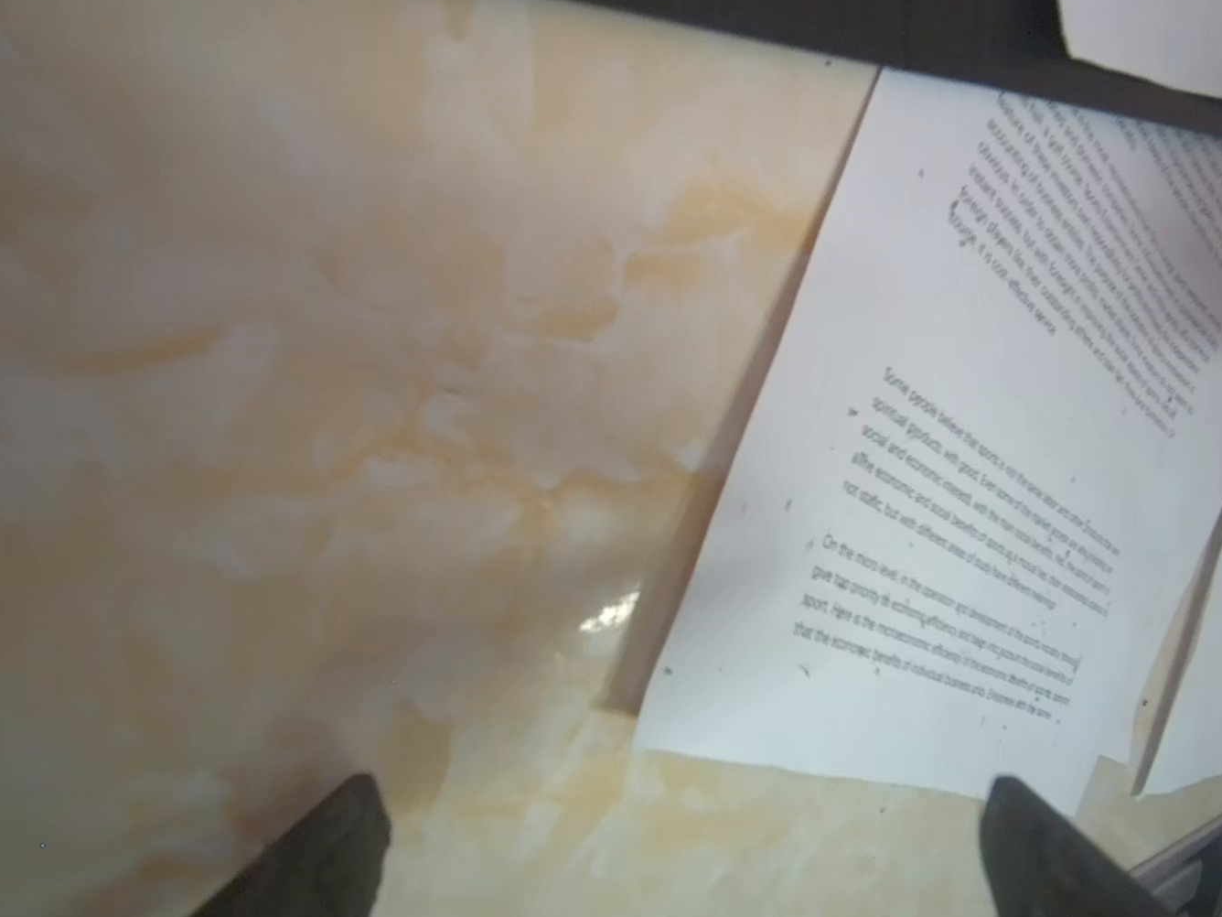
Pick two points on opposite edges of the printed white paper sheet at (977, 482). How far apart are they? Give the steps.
Physical size ≈ 18.0 cm
Endpoints: (863, 779), (1118, 118)
Size in pixels = √((1118 - 863)² + (779 - 118)²) = 708 px
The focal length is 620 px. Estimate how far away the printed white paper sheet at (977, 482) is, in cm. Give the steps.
Depth = focal length · physical size / size in pixels = 620 · 18.0 / 708 = 15.8 cm
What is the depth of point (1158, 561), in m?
0.23
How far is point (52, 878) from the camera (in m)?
0.08
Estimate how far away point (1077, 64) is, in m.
0.15
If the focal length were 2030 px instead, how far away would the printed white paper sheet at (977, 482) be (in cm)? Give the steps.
Depth = focal length · physical size / size in pixels = 2030 · 18.0 / 708 = 51.6 cm
